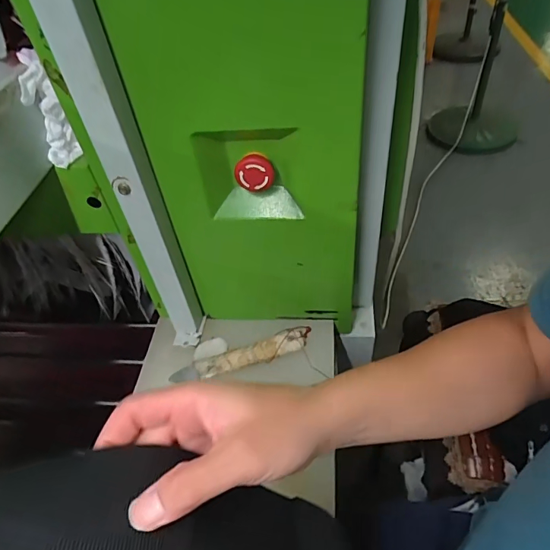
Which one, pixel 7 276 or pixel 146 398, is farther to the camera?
pixel 7 276

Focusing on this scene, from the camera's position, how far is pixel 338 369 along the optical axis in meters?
0.593

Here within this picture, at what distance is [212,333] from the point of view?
0.564 m

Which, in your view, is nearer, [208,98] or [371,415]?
[371,415]

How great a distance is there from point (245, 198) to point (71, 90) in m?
0.186

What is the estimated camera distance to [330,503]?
0.363 metres

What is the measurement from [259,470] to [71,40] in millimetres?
312

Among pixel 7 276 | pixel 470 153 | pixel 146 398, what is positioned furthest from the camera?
pixel 470 153

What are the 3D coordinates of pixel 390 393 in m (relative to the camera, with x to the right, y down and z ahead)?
(0.087, 0.089, 0.326)

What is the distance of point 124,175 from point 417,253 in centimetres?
133.8

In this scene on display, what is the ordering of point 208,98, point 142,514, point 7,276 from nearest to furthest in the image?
point 142,514 < point 208,98 < point 7,276

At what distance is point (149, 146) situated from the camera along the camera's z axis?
15.93 inches

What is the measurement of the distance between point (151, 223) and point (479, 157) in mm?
1909

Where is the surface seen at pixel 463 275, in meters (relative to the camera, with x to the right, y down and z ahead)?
(0.651, 0.001, 1.496)

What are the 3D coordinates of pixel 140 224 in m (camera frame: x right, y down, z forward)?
(-0.135, -0.050, 0.431)

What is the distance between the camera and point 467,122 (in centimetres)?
188.6

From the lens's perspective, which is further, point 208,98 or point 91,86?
point 208,98

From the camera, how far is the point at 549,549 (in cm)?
24.6

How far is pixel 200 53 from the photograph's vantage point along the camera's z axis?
0.371m

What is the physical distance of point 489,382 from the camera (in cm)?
35.7

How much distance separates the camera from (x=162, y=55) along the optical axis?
39.9 cm

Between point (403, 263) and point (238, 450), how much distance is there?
1348 mm

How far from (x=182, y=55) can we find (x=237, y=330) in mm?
328
